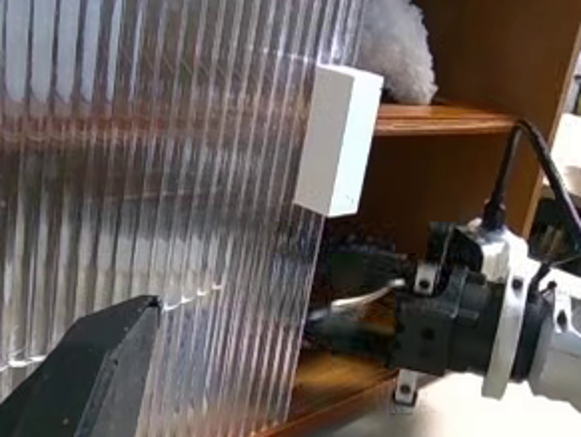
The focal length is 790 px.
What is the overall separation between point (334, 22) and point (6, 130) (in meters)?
0.148

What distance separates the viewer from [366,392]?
44.9cm

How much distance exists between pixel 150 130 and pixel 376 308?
198 mm

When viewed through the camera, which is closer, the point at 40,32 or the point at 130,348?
the point at 130,348

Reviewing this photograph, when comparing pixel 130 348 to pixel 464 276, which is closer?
pixel 130 348

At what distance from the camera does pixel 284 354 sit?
37.2cm

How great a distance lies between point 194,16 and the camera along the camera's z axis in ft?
0.908

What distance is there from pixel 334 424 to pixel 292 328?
3.96 inches

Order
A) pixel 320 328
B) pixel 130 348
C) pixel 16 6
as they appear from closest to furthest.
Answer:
pixel 130 348 → pixel 16 6 → pixel 320 328

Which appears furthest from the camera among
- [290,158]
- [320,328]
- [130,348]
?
[320,328]

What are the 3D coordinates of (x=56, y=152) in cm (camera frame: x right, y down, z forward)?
(-7.3, -2.0, 25.2)

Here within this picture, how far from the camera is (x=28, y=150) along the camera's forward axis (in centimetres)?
24.5

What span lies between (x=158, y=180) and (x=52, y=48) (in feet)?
0.206

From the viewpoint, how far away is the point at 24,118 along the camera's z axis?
24.1cm

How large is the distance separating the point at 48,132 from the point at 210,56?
68mm

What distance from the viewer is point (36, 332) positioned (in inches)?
10.43

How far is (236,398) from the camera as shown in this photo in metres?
0.353

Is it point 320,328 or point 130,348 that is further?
point 320,328

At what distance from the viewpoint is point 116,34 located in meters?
0.256

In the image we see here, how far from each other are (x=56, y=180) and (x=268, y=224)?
105 millimetres

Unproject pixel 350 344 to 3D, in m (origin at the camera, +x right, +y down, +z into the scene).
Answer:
(0.034, 0.071, 0.439)

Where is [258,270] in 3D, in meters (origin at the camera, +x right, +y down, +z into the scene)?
(-0.013, 0.023, 0.341)

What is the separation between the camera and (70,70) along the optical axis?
248mm
